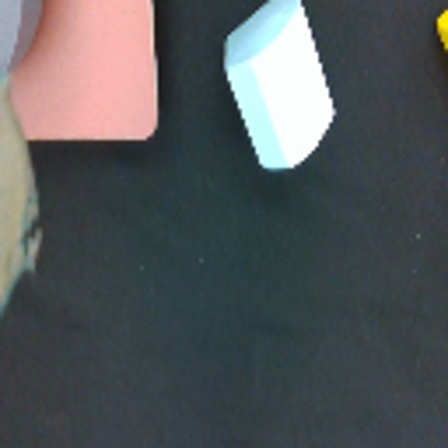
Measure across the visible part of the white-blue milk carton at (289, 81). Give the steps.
Real span: about 5.0 cm
Edges: (235, 100), (321, 71)
Span in the image = sqrt((321 - 235)^2 + (100 - 71)^2) = 91 px
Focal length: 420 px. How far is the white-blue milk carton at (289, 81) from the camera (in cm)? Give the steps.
Depth = focal length * real span / span in the image = 420 * 5.0 / 91 = 23.1 cm
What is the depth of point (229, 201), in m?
0.309
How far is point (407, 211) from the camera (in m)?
0.315
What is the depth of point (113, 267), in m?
0.326
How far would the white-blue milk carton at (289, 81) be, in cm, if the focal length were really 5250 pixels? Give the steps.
Depth = focal length * real span / span in the image = 5250 * 5.0 / 91 = 288.5 cm
